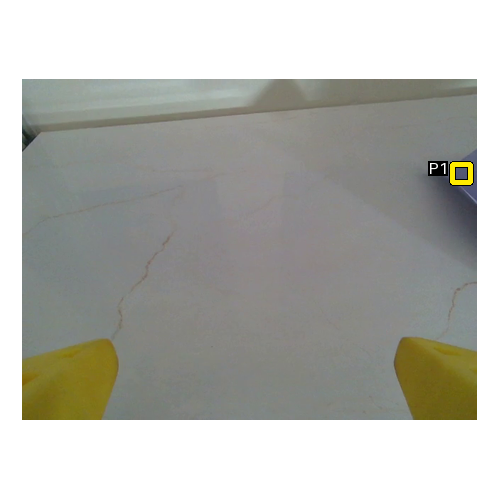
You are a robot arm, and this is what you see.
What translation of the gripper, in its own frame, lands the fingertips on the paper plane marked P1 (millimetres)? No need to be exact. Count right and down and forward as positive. [189, -25, 188]
